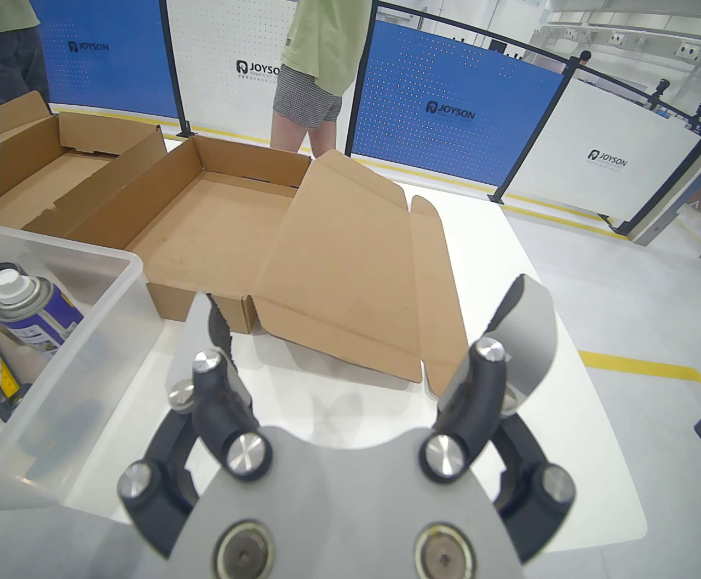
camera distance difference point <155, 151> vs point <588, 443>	17.3 centimeters
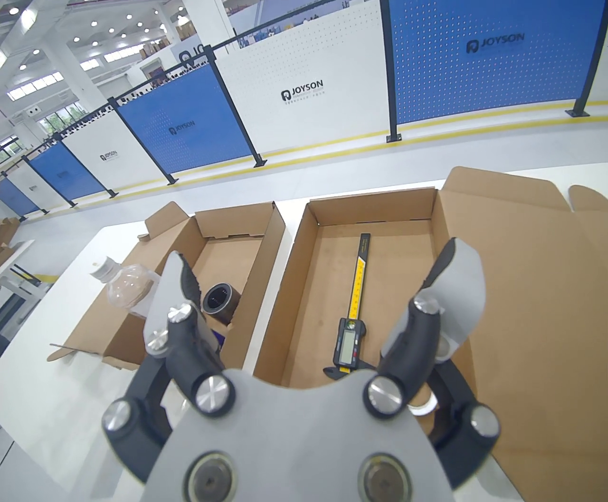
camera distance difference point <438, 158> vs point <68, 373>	133.4 centimeters
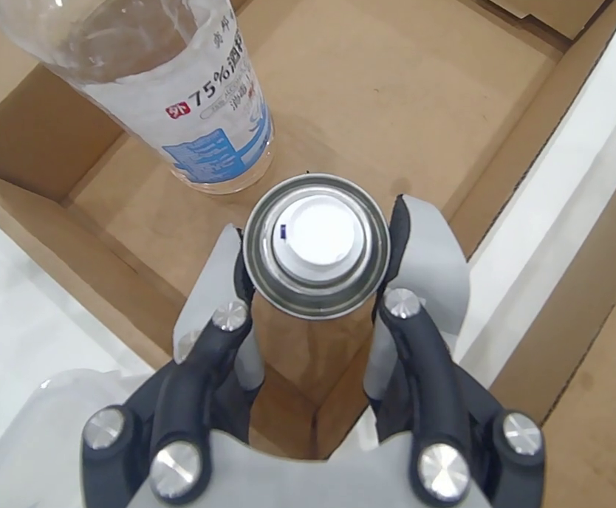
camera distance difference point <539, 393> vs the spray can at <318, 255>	5.6 centimeters
